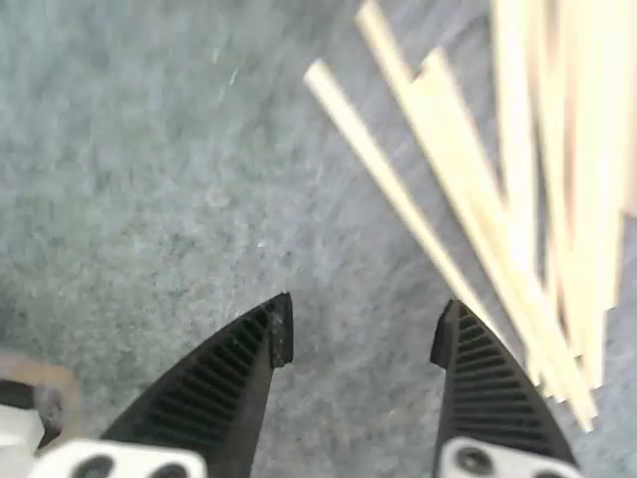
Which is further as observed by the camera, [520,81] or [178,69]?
[520,81]

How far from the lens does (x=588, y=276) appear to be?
200 millimetres

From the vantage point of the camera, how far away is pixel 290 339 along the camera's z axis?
0.398 feet

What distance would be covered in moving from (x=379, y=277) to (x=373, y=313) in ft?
0.050

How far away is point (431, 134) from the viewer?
0.537 feet

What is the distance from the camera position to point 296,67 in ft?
0.478

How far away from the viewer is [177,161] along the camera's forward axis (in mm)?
145

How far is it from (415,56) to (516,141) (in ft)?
0.172

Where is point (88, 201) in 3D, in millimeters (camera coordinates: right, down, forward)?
(-75, -12, 142)

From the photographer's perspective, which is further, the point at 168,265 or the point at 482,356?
the point at 168,265

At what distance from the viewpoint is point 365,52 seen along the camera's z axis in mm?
150

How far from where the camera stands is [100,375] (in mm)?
158

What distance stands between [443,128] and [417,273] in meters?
0.056

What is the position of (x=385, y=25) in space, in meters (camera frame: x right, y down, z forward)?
(0.019, -0.071, 0.149)

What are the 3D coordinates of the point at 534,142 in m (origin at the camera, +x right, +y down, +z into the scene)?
(0.081, -0.038, 0.175)

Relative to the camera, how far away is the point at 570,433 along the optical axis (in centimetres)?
22.8

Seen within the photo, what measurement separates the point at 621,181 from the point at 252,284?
158 mm

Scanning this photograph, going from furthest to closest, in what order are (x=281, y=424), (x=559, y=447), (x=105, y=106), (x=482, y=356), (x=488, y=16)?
(x=281, y=424) → (x=488, y=16) → (x=105, y=106) → (x=482, y=356) → (x=559, y=447)

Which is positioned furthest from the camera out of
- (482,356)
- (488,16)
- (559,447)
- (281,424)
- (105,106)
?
(281,424)

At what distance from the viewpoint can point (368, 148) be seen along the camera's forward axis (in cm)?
16.0

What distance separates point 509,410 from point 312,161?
0.326 ft

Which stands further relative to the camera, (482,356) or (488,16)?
(488,16)

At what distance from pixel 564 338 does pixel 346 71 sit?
155 mm
